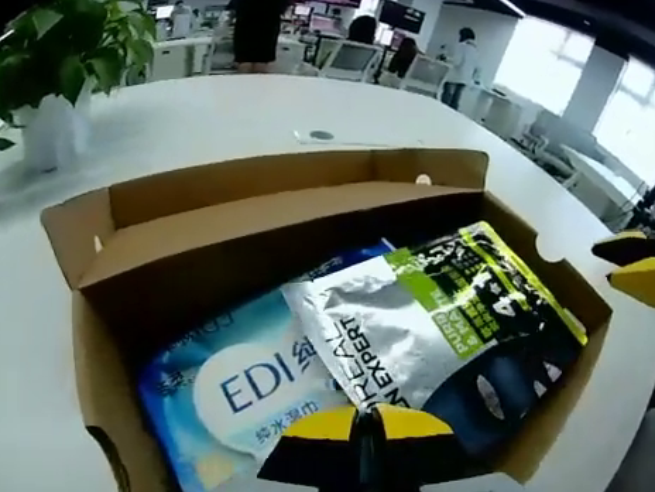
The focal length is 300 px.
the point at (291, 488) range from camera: 6 cm.
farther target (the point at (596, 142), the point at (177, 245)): The point at (596, 142).
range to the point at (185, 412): 12 cm.
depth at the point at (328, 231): 17 cm.
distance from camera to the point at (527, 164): 68 cm.
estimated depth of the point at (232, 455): 11 cm.
